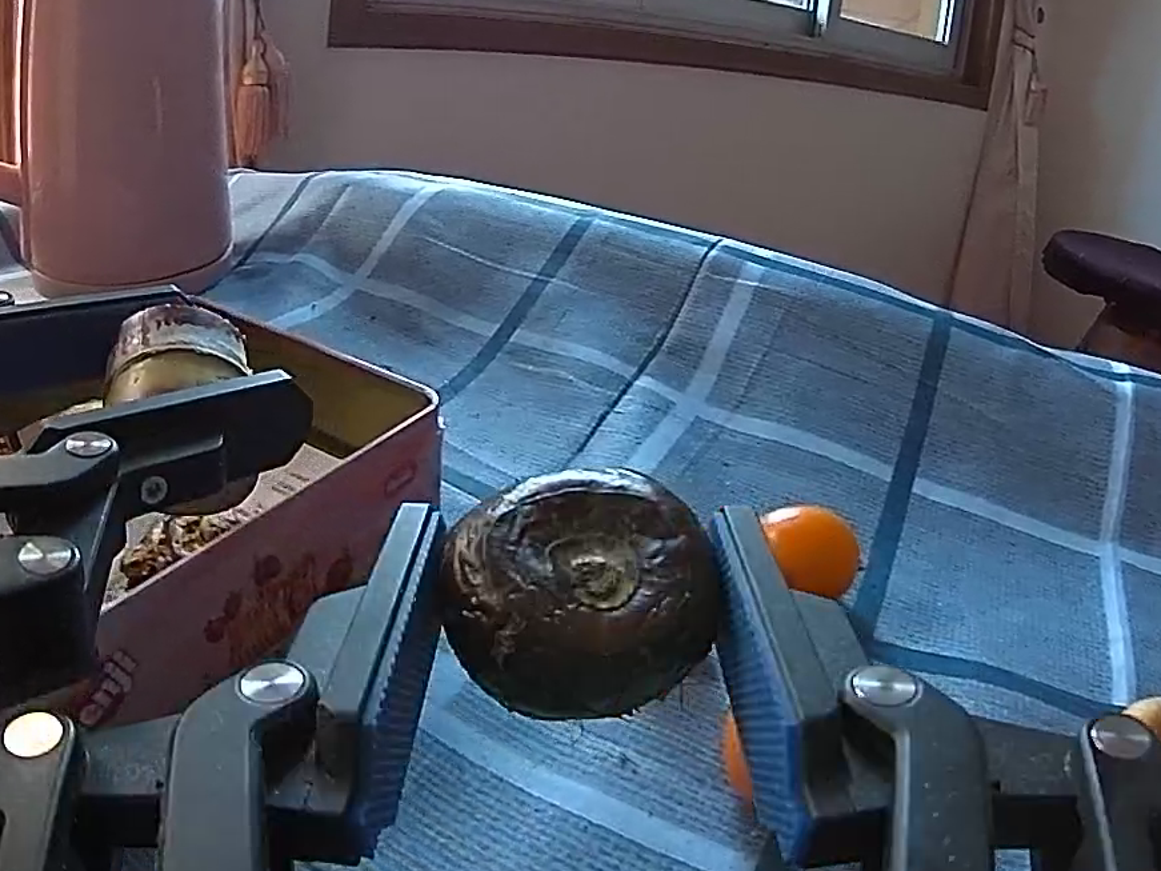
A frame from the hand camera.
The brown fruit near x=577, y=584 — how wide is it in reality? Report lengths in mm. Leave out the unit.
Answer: 36
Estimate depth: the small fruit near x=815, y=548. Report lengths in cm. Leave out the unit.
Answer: 25.7
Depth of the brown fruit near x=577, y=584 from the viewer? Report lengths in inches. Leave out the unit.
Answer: 3.9
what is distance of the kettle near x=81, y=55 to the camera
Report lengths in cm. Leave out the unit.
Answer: 38.1
